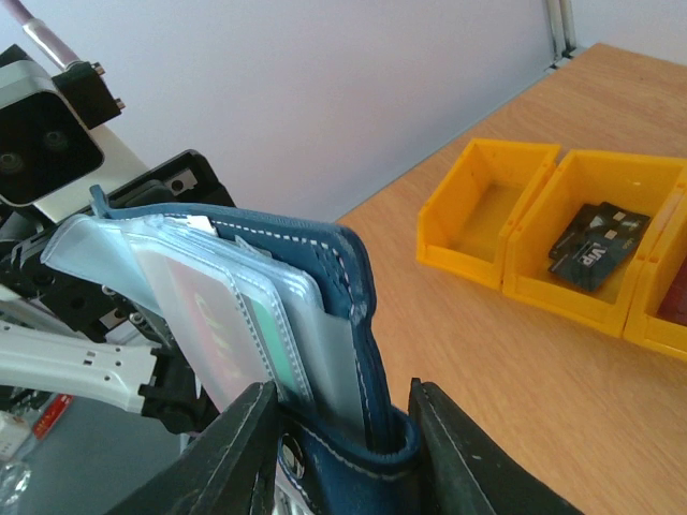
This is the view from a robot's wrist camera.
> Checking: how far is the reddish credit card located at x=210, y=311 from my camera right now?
around 0.110m
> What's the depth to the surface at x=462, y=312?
around 0.508m
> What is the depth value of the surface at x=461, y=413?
around 0.074m
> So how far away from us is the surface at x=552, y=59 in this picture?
around 0.756m
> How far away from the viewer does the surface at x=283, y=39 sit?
around 0.601m
